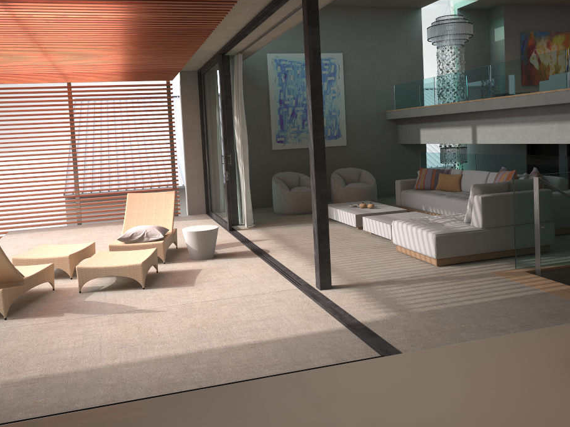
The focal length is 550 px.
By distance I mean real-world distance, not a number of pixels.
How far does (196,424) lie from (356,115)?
1141cm

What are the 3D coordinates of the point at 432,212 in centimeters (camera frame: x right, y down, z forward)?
(248, -2, 928)

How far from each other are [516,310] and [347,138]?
8.01m

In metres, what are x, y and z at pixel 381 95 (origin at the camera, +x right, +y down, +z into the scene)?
(2.19, -2.67, 12.31)

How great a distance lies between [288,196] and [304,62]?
3.18 meters

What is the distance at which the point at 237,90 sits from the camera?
9.13 meters

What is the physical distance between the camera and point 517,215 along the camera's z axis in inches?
228

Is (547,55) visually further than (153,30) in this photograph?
Yes

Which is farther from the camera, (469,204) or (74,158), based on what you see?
(74,158)

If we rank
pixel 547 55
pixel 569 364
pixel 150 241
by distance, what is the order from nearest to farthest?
pixel 569 364 → pixel 150 241 → pixel 547 55

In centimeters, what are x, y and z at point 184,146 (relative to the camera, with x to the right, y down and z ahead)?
(-206, -138, 1119)

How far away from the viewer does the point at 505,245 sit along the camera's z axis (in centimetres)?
627

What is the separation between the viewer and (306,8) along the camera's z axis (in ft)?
16.6

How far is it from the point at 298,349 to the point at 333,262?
259 centimetres

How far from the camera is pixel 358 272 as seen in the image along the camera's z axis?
607 centimetres

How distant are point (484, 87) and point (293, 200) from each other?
396 cm

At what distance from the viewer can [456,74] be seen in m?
10.0

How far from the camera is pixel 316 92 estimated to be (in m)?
5.19

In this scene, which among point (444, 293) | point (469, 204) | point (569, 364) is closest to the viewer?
point (569, 364)

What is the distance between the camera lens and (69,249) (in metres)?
6.86

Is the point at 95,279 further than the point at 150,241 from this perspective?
No

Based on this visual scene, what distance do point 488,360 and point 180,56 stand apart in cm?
722

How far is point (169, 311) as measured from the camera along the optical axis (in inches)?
201
